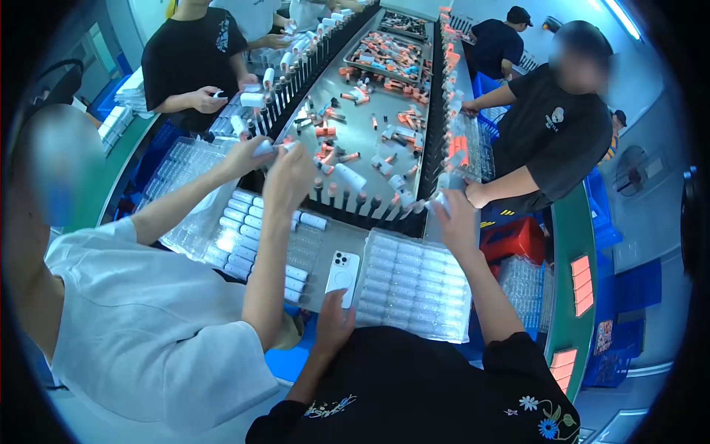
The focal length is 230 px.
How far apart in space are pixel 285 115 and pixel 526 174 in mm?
918

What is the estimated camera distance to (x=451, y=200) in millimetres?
401

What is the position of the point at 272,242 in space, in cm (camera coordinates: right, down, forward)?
(-12.9, 2.9, 35.0)

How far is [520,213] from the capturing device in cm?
88.7

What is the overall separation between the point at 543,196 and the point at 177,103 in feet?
4.743

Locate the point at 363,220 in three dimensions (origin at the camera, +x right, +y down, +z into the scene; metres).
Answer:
(0.030, -0.012, 0.699)

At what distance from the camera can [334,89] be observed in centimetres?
99.2

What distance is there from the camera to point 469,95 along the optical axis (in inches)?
46.19

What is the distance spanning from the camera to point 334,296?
0.500 m

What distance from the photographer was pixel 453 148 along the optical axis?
2.719 ft

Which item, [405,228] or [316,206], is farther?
[405,228]

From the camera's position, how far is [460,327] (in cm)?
57.8

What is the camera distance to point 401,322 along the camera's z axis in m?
0.586

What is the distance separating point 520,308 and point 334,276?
3.109 ft

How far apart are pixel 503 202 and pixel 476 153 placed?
0.252 metres

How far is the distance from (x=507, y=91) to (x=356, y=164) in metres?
0.856

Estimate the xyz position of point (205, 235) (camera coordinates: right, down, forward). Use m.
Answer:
(-0.468, 0.034, 0.613)

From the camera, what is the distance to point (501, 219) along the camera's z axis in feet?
3.101

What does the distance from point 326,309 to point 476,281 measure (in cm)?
32.4
